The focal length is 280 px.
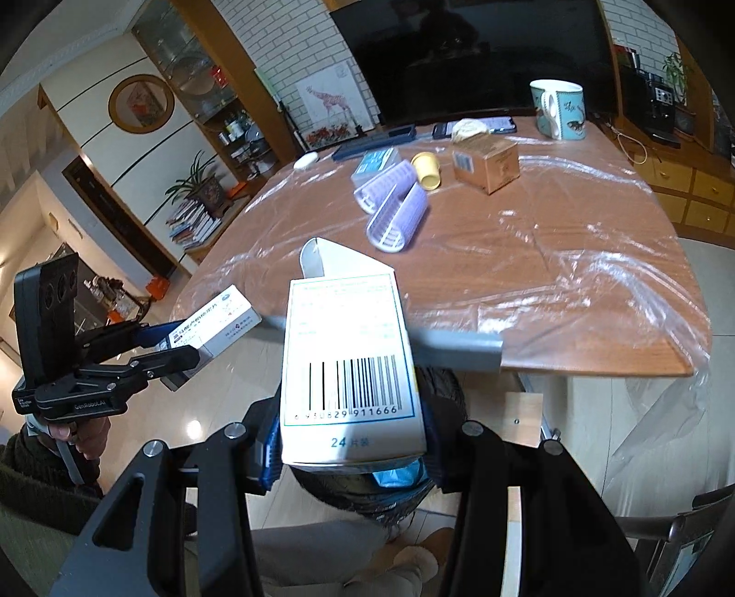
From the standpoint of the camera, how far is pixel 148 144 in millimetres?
1315

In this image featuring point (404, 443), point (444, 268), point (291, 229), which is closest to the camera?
point (404, 443)

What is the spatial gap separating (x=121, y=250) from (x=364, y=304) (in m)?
3.60

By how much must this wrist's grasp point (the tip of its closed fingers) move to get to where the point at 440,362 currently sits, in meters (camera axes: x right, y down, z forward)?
(0.060, 0.001, 0.061)

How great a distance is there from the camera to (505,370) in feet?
0.56

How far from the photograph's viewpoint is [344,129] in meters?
1.39

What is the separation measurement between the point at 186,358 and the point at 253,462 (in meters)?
0.14

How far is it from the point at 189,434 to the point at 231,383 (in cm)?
44.6

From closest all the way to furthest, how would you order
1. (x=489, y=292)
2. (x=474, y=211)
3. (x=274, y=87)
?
(x=489, y=292) < (x=474, y=211) < (x=274, y=87)

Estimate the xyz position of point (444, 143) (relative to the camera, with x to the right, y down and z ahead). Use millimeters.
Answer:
(143, -259, 372)

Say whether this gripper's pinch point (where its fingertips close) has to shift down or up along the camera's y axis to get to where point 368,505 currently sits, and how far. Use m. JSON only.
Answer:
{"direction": "down", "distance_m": 0.193}

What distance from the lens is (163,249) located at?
1599mm

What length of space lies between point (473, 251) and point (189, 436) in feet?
5.75

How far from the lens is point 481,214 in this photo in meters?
0.25

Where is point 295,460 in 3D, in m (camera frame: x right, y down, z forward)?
(-0.018, 0.047, 0.078)

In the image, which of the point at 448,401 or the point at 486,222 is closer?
the point at 448,401

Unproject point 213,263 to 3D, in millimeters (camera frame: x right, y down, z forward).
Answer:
(-242, -80, 444)

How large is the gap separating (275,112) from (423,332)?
2.06 meters

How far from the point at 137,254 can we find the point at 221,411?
250.4cm

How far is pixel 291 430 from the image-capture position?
83 mm

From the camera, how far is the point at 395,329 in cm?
10.2

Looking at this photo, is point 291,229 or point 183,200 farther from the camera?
point 183,200

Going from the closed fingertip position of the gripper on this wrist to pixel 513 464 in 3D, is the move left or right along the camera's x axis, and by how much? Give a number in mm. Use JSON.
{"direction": "right", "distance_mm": 46}

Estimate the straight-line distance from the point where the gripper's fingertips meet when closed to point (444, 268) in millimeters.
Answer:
146

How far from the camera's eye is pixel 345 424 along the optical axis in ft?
0.28

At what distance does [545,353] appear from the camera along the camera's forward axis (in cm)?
15.4
